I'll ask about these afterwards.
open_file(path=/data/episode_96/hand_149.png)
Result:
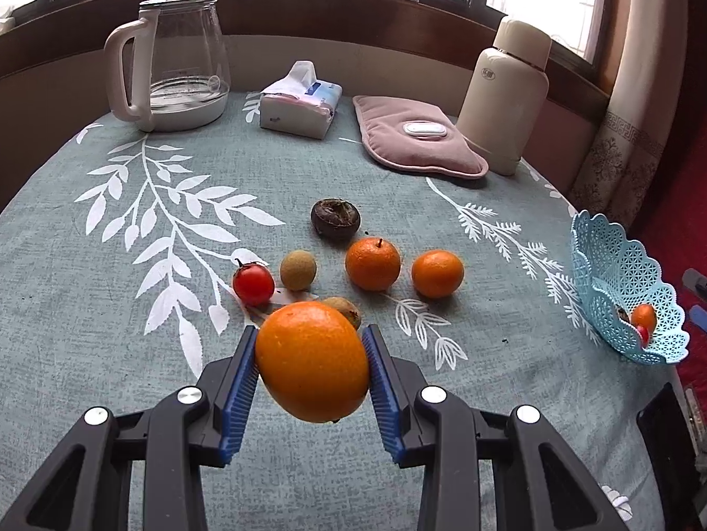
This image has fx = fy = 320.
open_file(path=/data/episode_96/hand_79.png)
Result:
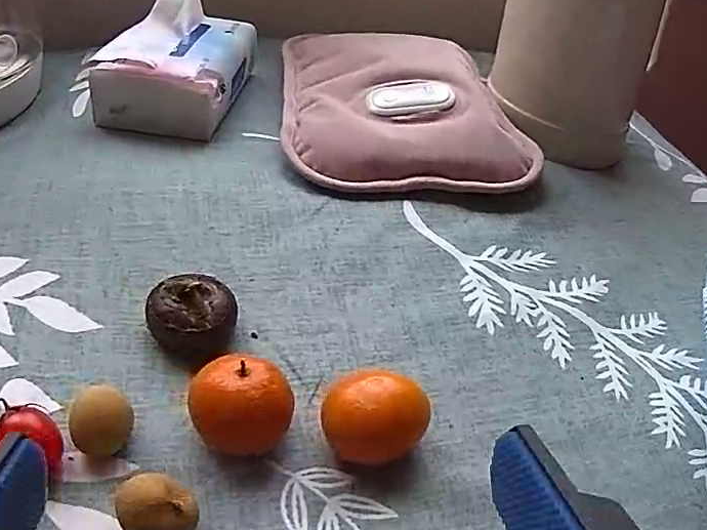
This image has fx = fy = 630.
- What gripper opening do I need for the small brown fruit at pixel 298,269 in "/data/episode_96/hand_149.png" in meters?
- 0.026 m
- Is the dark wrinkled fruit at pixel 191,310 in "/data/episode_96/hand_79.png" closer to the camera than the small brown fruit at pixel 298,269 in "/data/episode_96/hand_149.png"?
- no
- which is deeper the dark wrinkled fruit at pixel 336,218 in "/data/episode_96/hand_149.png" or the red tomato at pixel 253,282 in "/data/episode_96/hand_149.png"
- the dark wrinkled fruit
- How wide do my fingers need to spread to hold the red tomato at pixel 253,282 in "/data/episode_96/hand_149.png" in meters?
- 0.029 m
